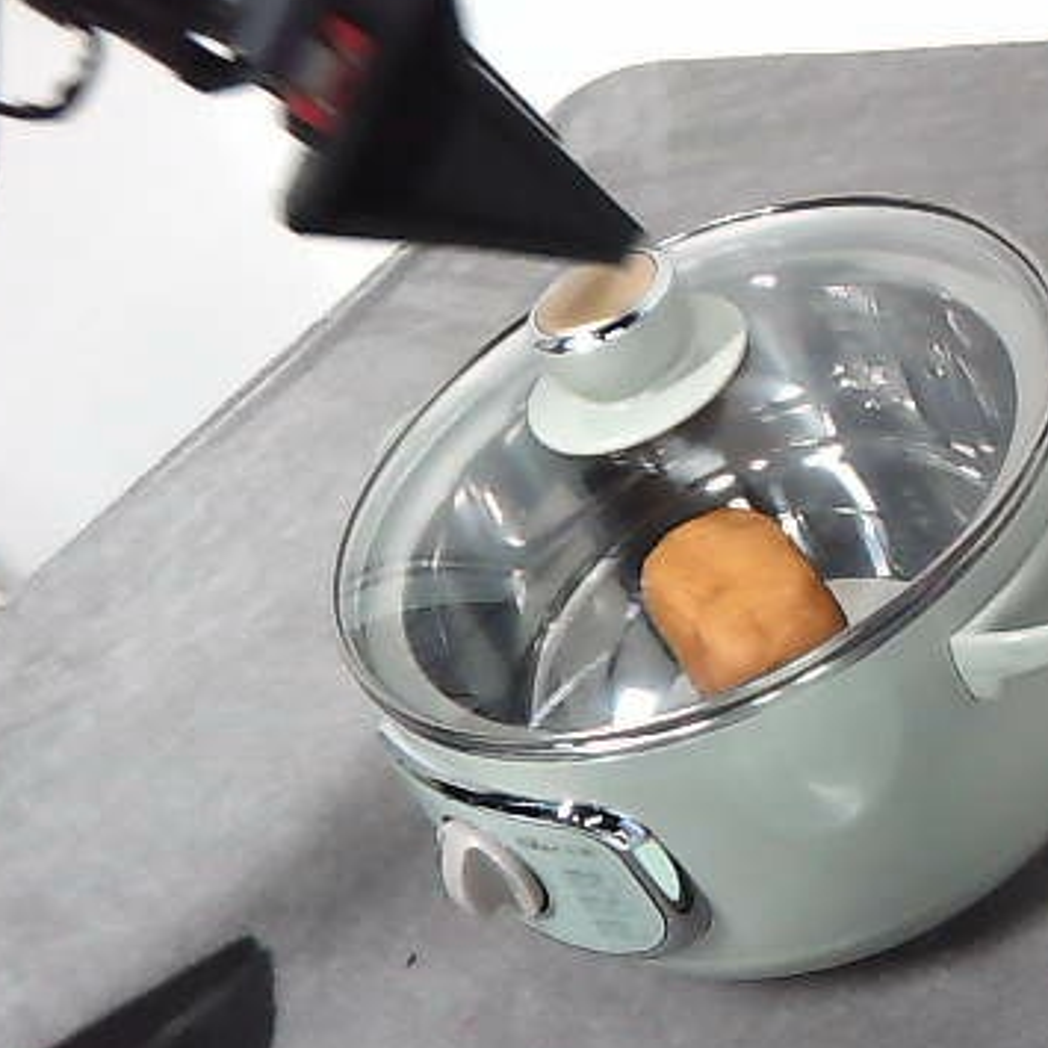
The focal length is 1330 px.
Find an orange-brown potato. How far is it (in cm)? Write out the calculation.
Pixel: (736, 600)
Opposite edges: (668, 639), (798, 552)
Size in the image = √((798 - 668)² + (639 - 552)²) = 156 px
Physical size ≈ 5.0 cm
Distance from the camera = focal length × physical size / size in the image = 1330 × 5.0 / 156 = 42.6 cm
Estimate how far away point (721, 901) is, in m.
0.37
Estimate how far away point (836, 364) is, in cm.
46.9
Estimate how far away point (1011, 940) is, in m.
0.41
